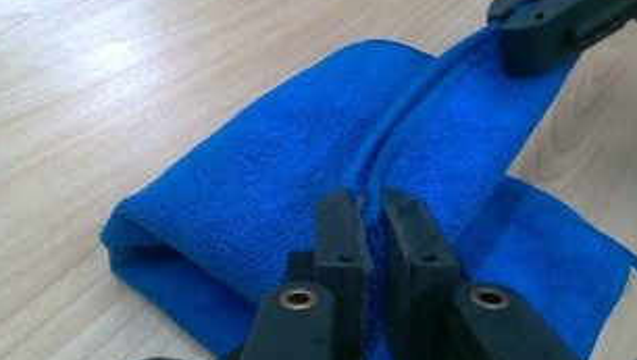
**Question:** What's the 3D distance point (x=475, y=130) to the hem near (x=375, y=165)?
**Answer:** 3.7 cm

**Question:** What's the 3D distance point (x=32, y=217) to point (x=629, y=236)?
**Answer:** 26.0 cm

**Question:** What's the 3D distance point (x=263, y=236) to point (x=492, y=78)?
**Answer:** 10.2 cm

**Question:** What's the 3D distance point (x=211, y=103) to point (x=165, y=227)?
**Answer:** 11.9 cm

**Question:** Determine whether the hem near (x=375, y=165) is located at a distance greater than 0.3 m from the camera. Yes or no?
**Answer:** no

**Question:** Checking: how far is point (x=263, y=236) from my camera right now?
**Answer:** 11.3 cm

